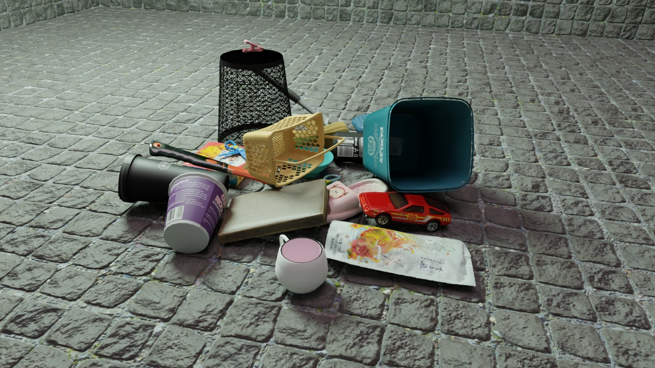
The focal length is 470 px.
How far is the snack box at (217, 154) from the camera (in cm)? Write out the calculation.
Edges: (184, 162), (237, 187)
Physical size parallel to the image plane ≈ 14.7 cm
Size in the image = √((237 − 184)² + (187 − 162)²) = 59 px
Depth = focal length × physical size / size in the image = 470 × 14.7 / 59 = 117.1 cm
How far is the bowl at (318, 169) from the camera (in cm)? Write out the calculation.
Edges: (332, 152), (308, 178)
Physical size parallel to the image plane ≈ 8.8 cm
Size in the image = √((332 − 308)² + (178 − 152)²) = 35 px
Depth = focal length × physical size / size in the image = 470 × 8.8 / 35 = 118.2 cm
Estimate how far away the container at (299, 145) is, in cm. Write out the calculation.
Edges: (250, 174), (342, 138)
Physical size parallel to the image plane ≈ 21.8 cm
Size in the image = √((342 − 250)² + (174 − 138)²) = 99 px
Depth = focal length × physical size / size in the image = 470 × 21.8 / 99 = 103.5 cm
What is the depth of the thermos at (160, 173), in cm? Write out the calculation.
Edges: (118, 178), (229, 180)
Physical size parallel to the image plane ≈ 23.4 cm
Size in the image = √((229 − 118)² + (180 − 178)²) = 111 px
Depth = focal length × physical size / size in the image = 470 × 23.4 / 111 = 99.1 cm
